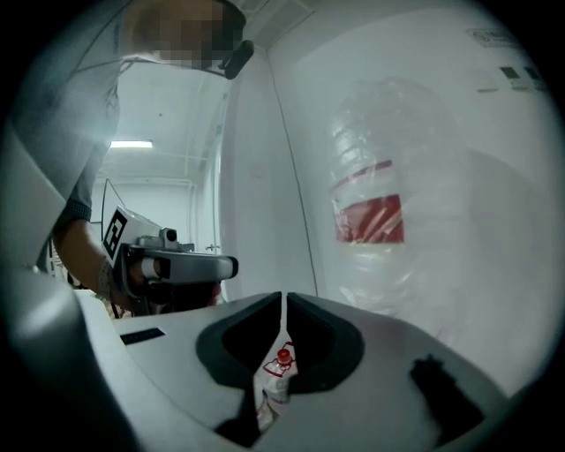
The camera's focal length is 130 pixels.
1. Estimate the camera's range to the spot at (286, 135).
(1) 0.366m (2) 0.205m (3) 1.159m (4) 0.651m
4
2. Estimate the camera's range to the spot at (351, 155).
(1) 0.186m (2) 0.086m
1
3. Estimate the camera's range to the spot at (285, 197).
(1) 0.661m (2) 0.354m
1
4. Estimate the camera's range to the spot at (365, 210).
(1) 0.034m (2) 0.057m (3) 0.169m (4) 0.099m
3
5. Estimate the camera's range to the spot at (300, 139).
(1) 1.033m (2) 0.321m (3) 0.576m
3
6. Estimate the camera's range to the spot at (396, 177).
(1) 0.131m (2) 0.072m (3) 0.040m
1
